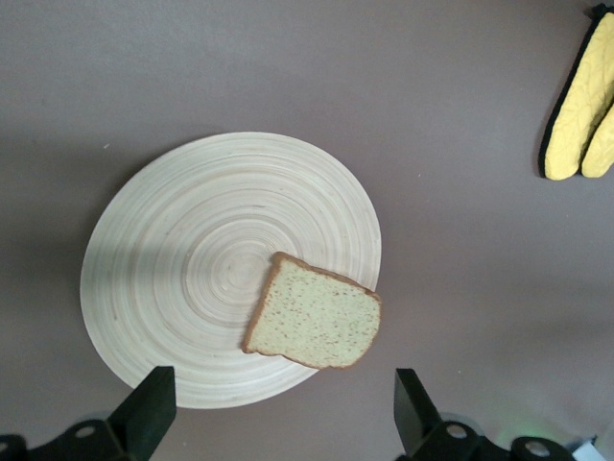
Comparing the bread at (315, 313) with the mitts at (581, 106), the object at greater depth is the mitts.
The plate at (181, 258) appears at a camera distance of 36.0 cm.
The distance from the camera to point (315, 164) minus the distance to point (126, 68) comes out to 6.3 cm.
The distance from the camera to point (425, 65) exceeds that to point (121, 102) by 10.8 cm.
The range from the camera to point (197, 155) is 31.0 cm.
Given point (256, 52) and point (385, 143), the farther one from the lens is point (385, 143).
A string stretched from the plate at (181, 258) to the bread at (315, 313) would measure 15.3 cm.
The distance from point (315, 164) to the mitts at (581, 106) is 42.6 cm.
